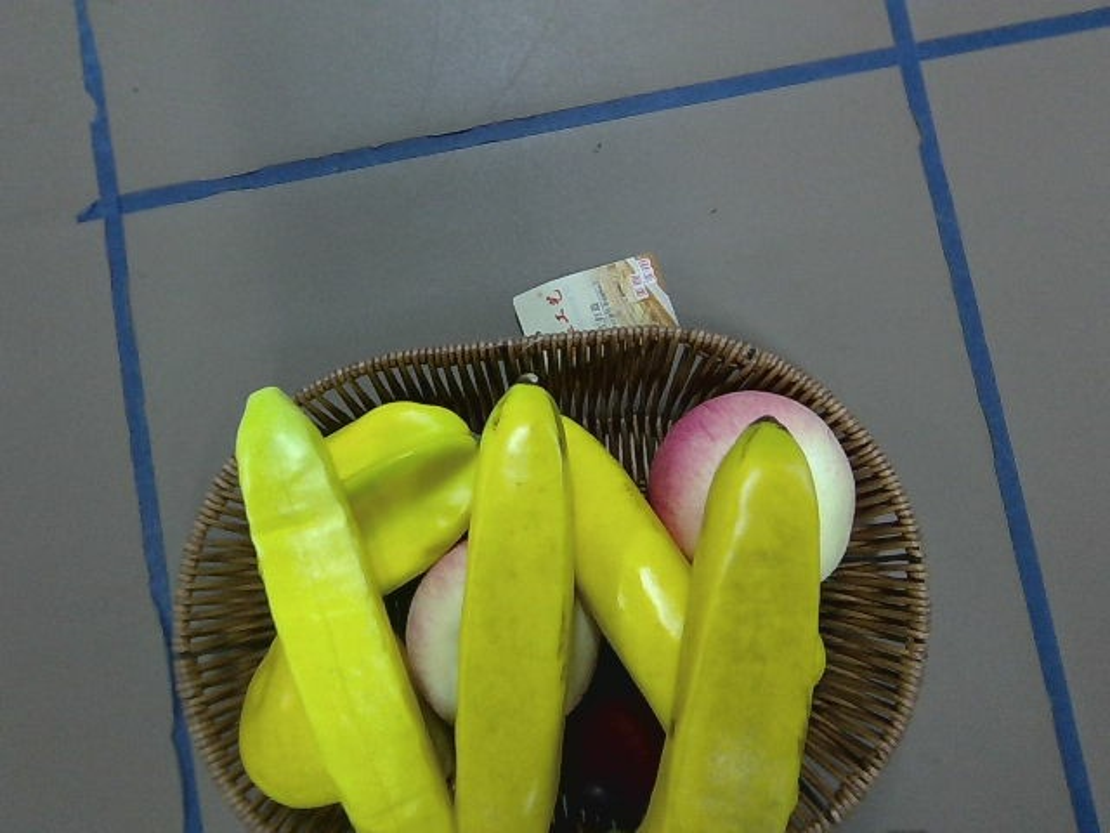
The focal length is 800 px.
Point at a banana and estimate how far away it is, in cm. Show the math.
Location: (517, 599)
Opposite edges: (464, 605), (571, 613)
Size in the image = √((571 − 464)² + (613 − 605)²) = 107 px
Actual size ≈ 3.6 cm
Distance = focal length × actual size ÷ size in the image = 800 × 3.6 ÷ 107 = 26.9 cm
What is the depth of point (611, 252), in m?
0.389
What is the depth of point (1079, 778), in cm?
36.3
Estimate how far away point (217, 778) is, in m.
0.326
